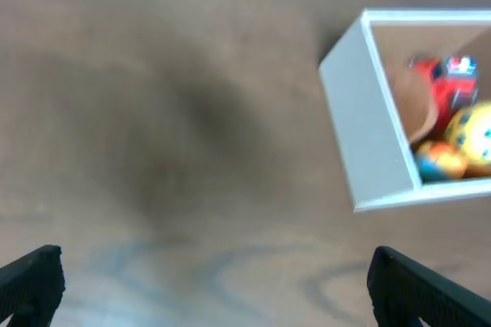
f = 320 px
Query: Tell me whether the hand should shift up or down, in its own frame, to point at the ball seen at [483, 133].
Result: You'd move down.
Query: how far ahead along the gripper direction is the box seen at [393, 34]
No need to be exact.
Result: It's 32 cm.
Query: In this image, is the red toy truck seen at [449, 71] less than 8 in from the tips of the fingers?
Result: Nope
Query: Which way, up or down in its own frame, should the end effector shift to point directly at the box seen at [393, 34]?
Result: You'd move up.
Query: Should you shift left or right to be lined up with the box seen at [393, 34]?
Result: Right, no doubt.
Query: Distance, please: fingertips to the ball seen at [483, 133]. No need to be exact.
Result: The ball seen at [483, 133] is 34 cm away.
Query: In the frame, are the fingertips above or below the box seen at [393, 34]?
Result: In the frame, the fingertips are below the box seen at [393, 34].
